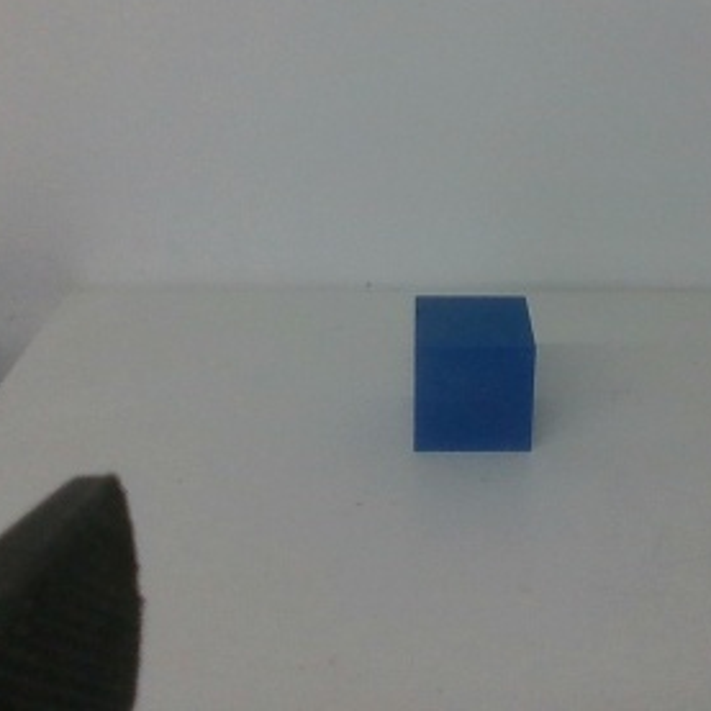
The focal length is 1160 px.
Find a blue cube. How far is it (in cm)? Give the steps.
Location: (473, 329)
Endpoints: (474, 299), (474, 450)
Span in pixels = 450 − 299 = 151 px
Real span ≈ 6.8 cm
Depth = focal length × real span / span in pixels = 1160 × 6.8 / 151 = 52.2 cm
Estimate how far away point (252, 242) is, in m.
0.644
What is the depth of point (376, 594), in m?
0.413
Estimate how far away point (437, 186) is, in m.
0.630
